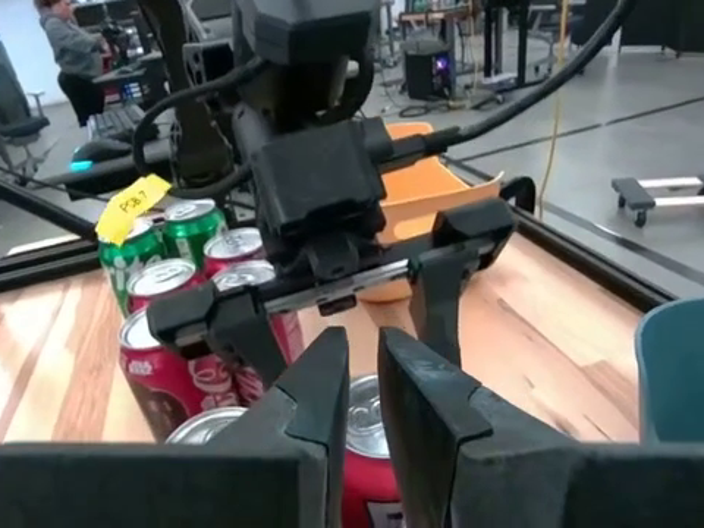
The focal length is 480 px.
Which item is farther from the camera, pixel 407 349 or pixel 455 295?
pixel 455 295

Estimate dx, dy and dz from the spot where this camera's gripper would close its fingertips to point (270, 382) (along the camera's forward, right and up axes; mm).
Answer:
(121, -42, -39)

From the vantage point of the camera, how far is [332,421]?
0.213ft

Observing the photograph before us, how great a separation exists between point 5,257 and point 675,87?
5125 millimetres

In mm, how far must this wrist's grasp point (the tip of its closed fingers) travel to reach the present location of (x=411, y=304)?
153

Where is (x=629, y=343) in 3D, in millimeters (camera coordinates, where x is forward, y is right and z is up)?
(423, 237, -69)

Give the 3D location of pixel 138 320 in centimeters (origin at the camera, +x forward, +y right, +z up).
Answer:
(31.2, -14.6, -3.8)

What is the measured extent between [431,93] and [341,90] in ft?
16.431

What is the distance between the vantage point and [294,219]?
204 millimetres

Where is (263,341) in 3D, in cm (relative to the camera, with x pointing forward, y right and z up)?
(22.7, -4.3, -3.7)

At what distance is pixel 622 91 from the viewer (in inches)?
172.85

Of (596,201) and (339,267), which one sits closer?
(339,267)

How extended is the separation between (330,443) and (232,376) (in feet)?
0.959

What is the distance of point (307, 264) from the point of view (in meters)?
0.236

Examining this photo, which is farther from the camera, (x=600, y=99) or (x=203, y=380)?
(x=600, y=99)

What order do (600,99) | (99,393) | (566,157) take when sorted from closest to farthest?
(99,393) → (566,157) → (600,99)

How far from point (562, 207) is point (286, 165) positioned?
8.845 feet

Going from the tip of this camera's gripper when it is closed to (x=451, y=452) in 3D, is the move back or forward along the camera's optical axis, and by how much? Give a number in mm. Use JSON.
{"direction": "back", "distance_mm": 45}

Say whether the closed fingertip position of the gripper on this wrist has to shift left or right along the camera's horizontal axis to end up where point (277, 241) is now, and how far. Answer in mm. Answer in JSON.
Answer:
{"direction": "left", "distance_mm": 38}

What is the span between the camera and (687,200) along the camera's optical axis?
235.6 cm

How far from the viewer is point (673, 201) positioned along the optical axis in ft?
7.724

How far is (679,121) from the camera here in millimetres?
3575

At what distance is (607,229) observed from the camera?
2.375m

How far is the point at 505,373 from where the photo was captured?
1.338 feet

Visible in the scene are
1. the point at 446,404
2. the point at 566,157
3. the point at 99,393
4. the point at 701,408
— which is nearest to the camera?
the point at 446,404

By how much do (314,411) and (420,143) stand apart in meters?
0.207

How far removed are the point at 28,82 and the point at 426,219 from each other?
5.181 meters
